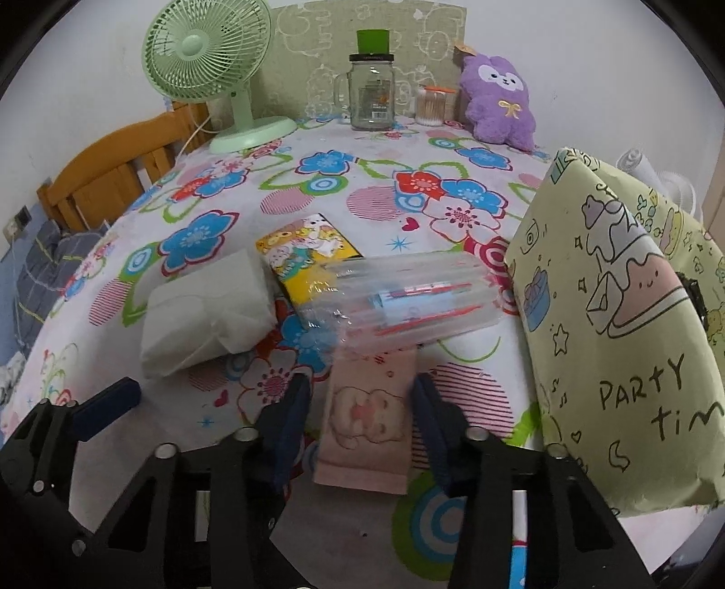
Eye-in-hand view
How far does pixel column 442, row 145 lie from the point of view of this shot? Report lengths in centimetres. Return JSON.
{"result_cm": 34.9}

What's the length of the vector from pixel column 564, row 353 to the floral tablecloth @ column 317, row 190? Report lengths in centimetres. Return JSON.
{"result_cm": 24.8}

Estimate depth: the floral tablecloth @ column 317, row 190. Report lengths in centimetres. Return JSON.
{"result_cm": 25.7}

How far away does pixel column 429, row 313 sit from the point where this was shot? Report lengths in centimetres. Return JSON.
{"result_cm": 13.0}

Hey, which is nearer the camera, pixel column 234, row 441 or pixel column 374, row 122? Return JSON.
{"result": "pixel column 234, row 441"}

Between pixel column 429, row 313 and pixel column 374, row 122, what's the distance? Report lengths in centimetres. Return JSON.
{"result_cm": 39.7}

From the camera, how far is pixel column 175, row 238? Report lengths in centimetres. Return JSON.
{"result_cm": 22.6}

